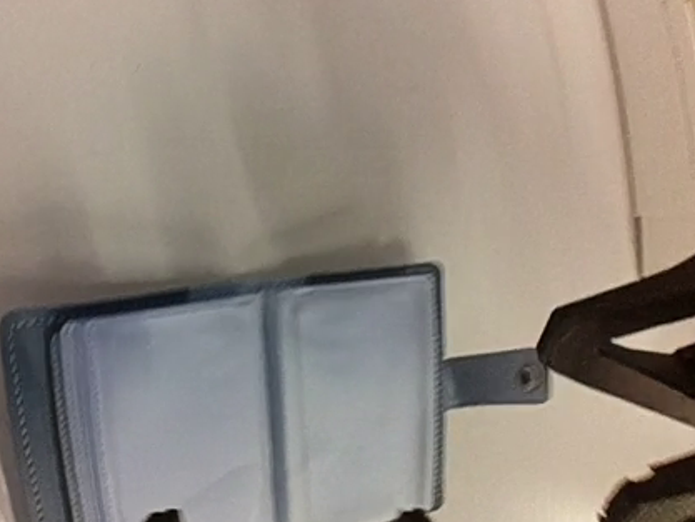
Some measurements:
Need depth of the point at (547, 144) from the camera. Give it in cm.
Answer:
28.7 centimeters, roughly.
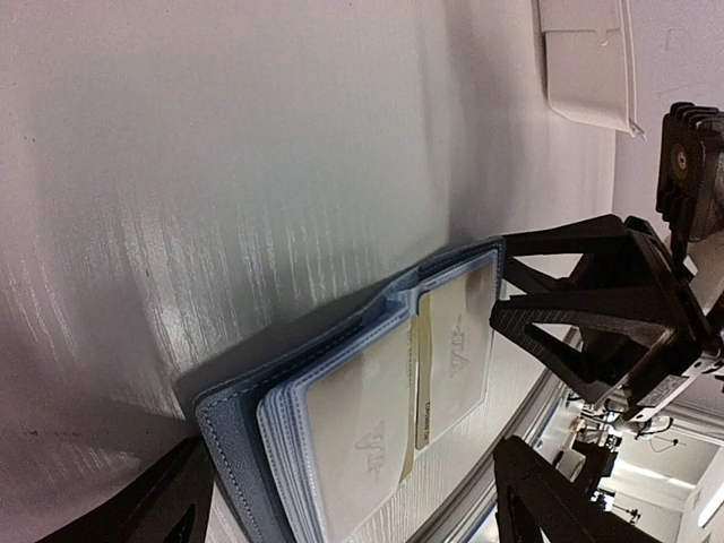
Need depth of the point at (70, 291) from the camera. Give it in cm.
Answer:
6.7 centimeters, roughly.
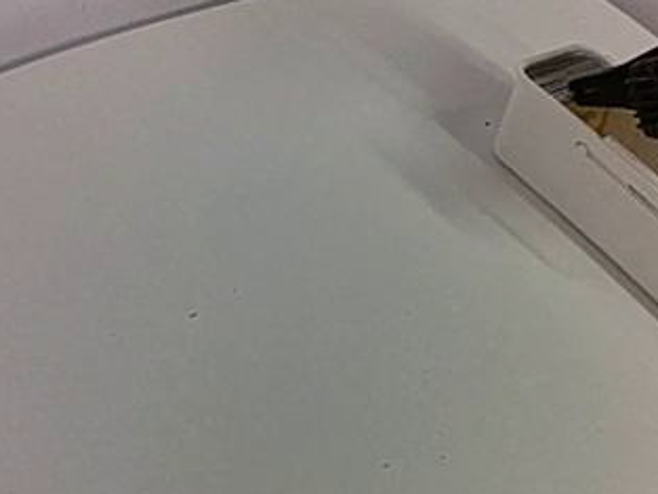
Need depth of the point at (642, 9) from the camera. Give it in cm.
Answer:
68.7 centimeters, roughly.
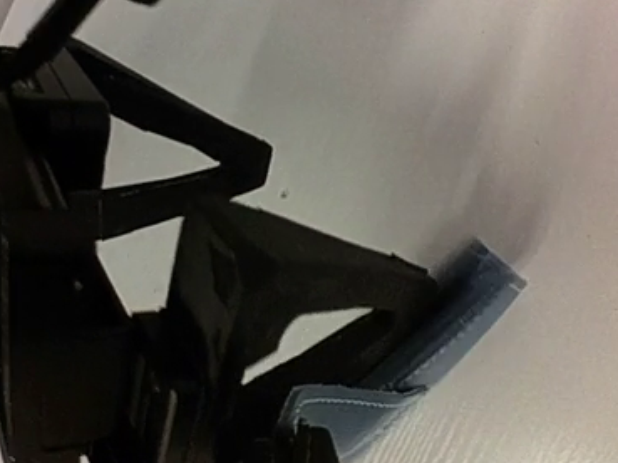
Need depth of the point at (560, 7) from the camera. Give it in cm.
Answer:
20.9 centimeters, roughly.
